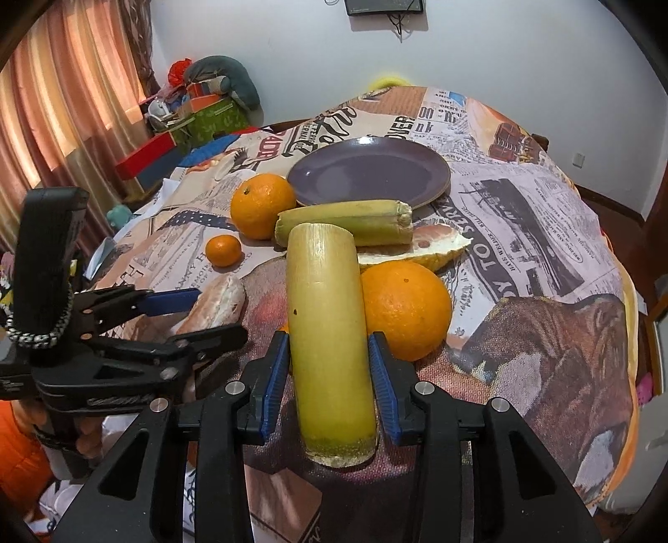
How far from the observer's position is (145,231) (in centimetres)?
33.7

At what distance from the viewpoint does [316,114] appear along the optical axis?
142.5 cm

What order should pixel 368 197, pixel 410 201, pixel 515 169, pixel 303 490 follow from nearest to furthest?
pixel 303 490
pixel 410 201
pixel 368 197
pixel 515 169

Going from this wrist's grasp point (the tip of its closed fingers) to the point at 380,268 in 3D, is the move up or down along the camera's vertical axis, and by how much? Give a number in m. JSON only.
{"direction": "up", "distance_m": 0.041}

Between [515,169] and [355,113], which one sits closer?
[515,169]

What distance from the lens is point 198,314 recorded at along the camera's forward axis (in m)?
0.17

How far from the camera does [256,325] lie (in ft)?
0.58

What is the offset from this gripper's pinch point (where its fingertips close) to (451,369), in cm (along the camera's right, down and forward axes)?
(7.2, 1.7, 0.3)

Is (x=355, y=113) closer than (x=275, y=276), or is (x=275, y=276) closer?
(x=275, y=276)

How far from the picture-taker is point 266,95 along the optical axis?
4.546ft

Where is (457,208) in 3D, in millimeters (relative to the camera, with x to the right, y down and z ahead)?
(135, -70, 235)

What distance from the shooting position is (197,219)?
0.28 meters

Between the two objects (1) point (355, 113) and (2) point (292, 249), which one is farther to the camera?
(1) point (355, 113)

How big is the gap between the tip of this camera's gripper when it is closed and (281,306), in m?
0.07

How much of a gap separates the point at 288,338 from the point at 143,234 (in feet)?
1.17

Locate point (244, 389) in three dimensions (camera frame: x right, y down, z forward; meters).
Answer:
(-0.026, 0.036, 0.075)

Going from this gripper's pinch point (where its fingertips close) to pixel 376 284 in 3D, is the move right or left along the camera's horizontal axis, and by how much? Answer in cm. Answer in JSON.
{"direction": "right", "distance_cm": 2.6}

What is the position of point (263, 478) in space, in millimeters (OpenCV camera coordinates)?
(-36, 113, 110)

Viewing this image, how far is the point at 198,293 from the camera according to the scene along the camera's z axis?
19.9cm

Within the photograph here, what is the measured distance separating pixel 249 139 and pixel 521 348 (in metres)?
1.11

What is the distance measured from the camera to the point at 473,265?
18.2 centimetres

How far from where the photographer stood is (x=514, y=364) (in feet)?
0.41

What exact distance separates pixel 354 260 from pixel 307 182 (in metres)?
0.20

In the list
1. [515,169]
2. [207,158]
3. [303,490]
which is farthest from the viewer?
[207,158]

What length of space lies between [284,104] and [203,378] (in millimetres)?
1756

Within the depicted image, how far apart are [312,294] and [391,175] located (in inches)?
9.02

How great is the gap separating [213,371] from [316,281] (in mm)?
100
